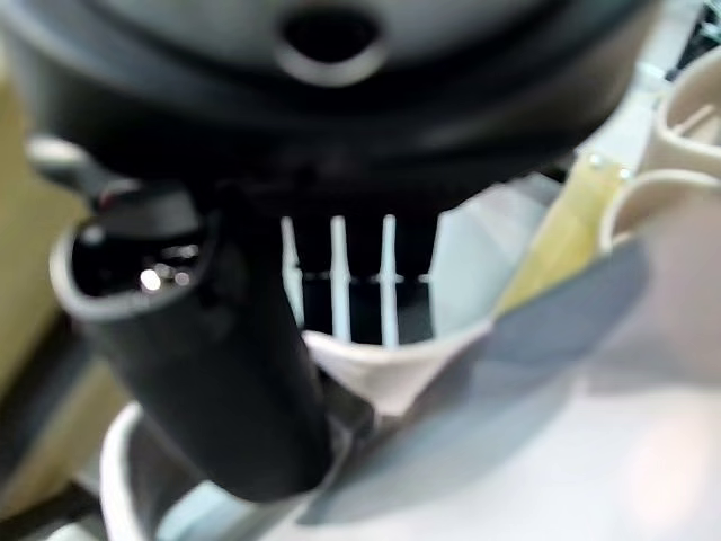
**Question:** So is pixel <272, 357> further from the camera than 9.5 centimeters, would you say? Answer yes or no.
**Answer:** No

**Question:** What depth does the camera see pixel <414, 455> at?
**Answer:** 9.3 centimeters

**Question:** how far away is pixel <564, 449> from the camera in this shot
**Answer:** 9.0 centimeters

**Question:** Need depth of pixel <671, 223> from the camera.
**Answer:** 10.4 centimeters

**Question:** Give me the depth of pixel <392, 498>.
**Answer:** 8.7 centimeters

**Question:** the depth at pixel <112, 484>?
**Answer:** 8.1 centimeters

